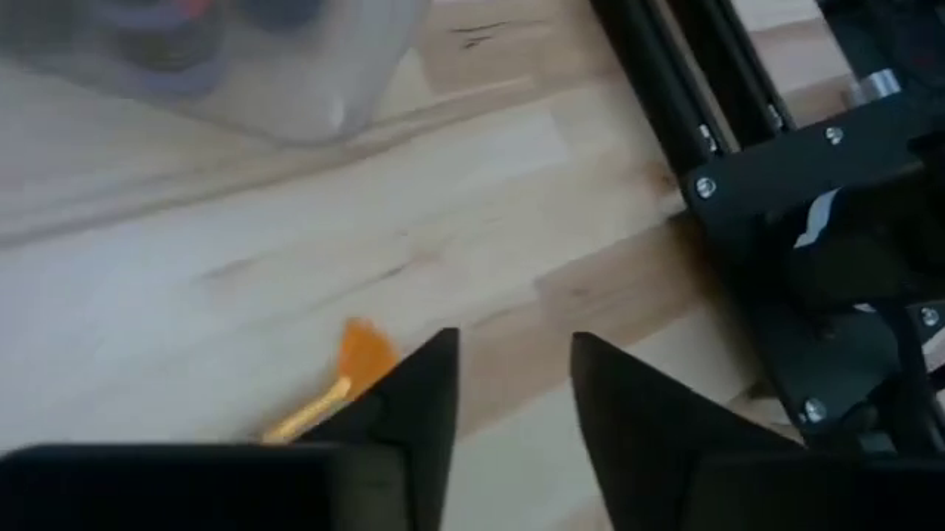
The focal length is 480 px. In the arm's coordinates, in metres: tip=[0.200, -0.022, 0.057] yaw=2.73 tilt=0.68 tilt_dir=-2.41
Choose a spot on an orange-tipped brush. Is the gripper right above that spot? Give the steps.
Orange-tipped brush: pixel (369, 353)
Going straight down, the gripper lands at: (435, 364)
Offset right in the picture ≈ -0.025 m
Offset up in the picture ≈ 0.003 m
Picture right, in the arm's axes = (cos(yaw), sin(yaw)) = (cos(2.73), sin(2.73)) = (-0.916, 0.400)
Picture up, in the arm's axes = (-sin(yaw), cos(yaw)) = (-0.400, -0.916)
Move = offset right × picture right + offset up × picture up = -0.025 × (-0.916, 0.400) + 0.003 × (-0.400, -0.916) = (0.022, -0.013) m
New position = tip + move = (0.200, -0.022) + (0.022, -0.013) = (0.222, -0.035) m
Length of the move = √(0.022² + (-0.013)²) = 0.026 m
Lined up (within 0.02 m)? 0.026 ≥ 0.02, so no
